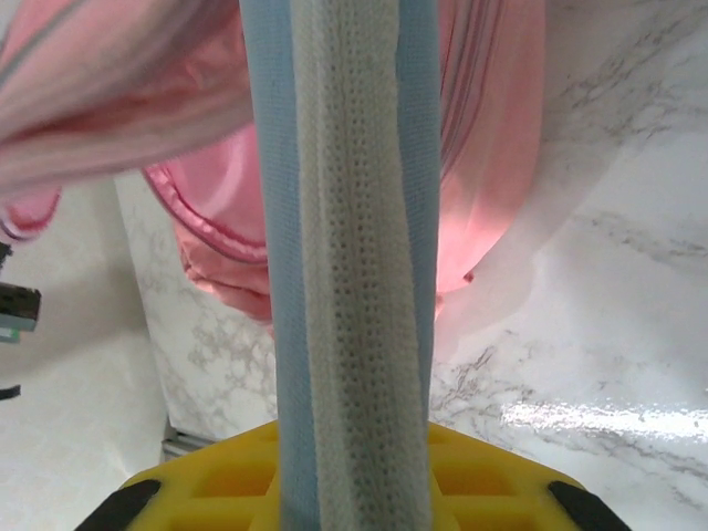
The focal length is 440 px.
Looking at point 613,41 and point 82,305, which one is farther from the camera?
point 82,305

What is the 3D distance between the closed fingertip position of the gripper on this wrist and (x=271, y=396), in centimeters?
39.4

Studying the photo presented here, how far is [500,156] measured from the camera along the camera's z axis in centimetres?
20.9

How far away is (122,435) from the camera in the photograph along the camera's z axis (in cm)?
76.1

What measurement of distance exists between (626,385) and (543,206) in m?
0.094

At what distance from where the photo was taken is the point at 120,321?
79.3 centimetres

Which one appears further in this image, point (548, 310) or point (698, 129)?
point (548, 310)

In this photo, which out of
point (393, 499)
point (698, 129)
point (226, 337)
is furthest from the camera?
point (226, 337)

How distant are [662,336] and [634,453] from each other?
0.198 feet

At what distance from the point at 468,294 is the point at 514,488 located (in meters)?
0.204

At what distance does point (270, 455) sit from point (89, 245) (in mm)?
855

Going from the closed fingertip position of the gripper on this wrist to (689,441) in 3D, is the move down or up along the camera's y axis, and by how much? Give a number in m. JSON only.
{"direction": "down", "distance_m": 0.040}

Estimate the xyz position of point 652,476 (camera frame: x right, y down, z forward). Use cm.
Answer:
(14.0, 9.7, 20.2)

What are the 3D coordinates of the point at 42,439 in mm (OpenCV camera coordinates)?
(-496, 272, 687)

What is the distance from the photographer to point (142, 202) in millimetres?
668

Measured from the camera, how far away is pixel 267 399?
0.473 m

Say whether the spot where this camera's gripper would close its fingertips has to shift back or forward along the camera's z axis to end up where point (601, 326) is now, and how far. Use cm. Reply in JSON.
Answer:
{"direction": "forward", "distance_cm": 11.5}

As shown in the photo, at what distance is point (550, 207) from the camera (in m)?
0.217

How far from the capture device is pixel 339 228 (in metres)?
0.054

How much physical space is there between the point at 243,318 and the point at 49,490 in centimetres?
50.7

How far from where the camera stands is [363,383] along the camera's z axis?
53 millimetres

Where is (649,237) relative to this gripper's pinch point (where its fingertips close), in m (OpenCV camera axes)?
(0.128, -0.050, 0.094)

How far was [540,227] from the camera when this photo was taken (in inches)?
8.77

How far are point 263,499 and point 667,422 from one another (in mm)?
207

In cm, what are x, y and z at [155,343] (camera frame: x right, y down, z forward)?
(-33.8, 12.7, 73.8)

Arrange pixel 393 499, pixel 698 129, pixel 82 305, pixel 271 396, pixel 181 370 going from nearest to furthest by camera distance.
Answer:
pixel 393 499 < pixel 698 129 < pixel 271 396 < pixel 181 370 < pixel 82 305

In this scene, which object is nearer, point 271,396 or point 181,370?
point 271,396
